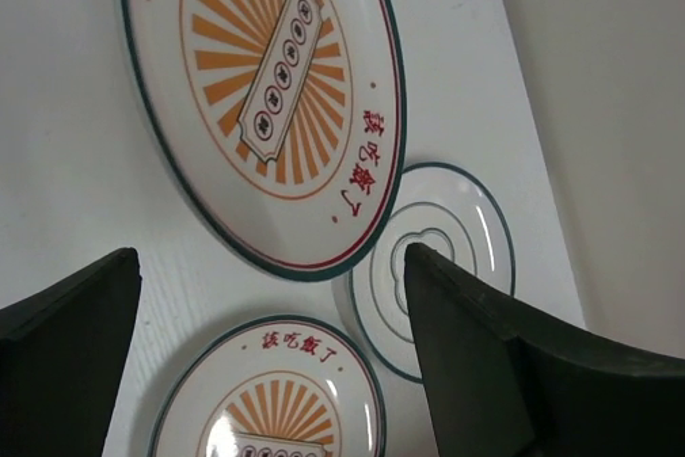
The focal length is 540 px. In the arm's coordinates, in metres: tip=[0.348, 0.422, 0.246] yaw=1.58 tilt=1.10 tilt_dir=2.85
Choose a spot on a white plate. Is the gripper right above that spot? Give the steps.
White plate: at (270, 422)
Where the gripper would land: (236, 259)
Offset right in the image ≈ 0.111 m
Offset up in the image ≈ -0.108 m
Image right, in the arm's axes = (cos(yaw), sin(yaw)) = (cos(1.58), sin(1.58)) = (-0.009, 1.000)
Image up, in the arm's axes = (-sin(yaw), cos(yaw)) = (-1.000, -0.009)
Move = offset right × image right + offset up × image up = 0.111 × (-0.009, 1.000) + (-0.108) × (-1.000, -0.009) = (0.107, 0.112) m
New position = tip + move = (0.348, 0.422) + (0.107, 0.112) = (0.455, 0.534) m
Distance to move = √(0.107² + 0.112²) = 0.155 m
Lined up (within 0.02 m)? 0.155 ≥ 0.02, so no
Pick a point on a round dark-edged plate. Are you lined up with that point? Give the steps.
Round dark-edged plate: at (445, 210)
Where the gripper would land: (236, 259)
Offset right in the image ≈ 0.276 m
Offset up in the image ≈ 0.044 m
Image right, in the arm's axes = (cos(yaw), sin(yaw)) = (cos(1.58), sin(1.58)) = (-0.009, 1.000)
Image up, in the arm's axes = (-sin(yaw), cos(yaw)) = (-1.000, -0.009)
Move = offset right × image right + offset up × image up = 0.276 × (-0.009, 1.000) + 0.044 × (-1.000, -0.009) = (-0.046, 0.276) m
New position = tip + move = (0.348, 0.422) + (-0.046, 0.276) = (0.302, 0.698) m
Distance to move = √((-0.046)² + 0.276²) = 0.280 m
Lined up (within 0.02 m)? 0.280 ≥ 0.02, so no
